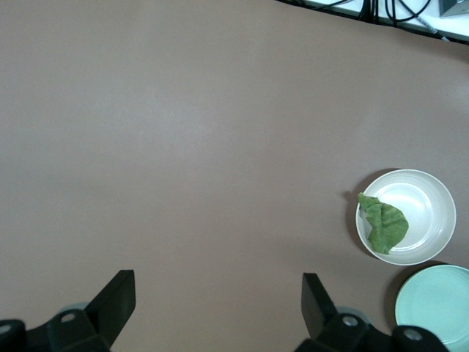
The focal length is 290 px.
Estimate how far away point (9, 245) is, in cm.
64.6
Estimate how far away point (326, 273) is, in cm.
61.2
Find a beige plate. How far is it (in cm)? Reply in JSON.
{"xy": [429, 213], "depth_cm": 58.7}
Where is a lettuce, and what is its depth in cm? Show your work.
Position in the image: (384, 225)
Opposite edges: (369, 224), (404, 215)
Apparent size = √((404 − 369)² + (224 − 215)²) = 36 px
Physical size ≈ 7.2 cm
Distance = focal length × physical size ÷ apparent size = 290 × 7.2 ÷ 36 = 58.0 cm
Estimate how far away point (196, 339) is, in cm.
63.2
